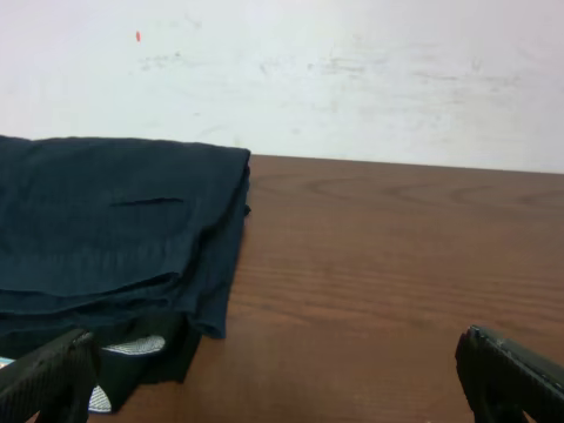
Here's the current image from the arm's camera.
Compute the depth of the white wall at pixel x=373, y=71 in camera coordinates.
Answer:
21.0 inches
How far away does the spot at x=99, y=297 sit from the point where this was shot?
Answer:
10.3 inches
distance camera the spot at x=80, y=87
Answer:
21.5 inches
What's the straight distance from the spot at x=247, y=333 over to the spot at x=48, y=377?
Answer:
9.2 inches
